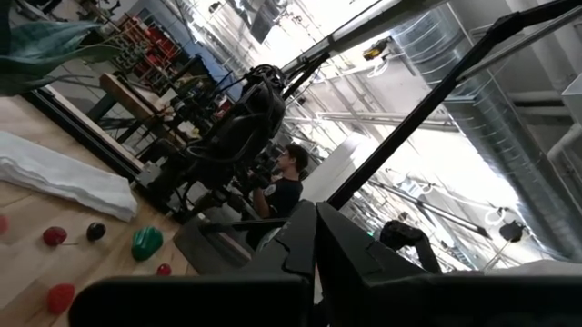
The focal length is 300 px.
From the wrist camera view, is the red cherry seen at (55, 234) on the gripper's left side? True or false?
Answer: true
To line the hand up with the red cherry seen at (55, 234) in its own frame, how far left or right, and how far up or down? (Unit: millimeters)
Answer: 315 to the left, 155 down
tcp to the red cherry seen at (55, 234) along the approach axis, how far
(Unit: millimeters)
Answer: 223
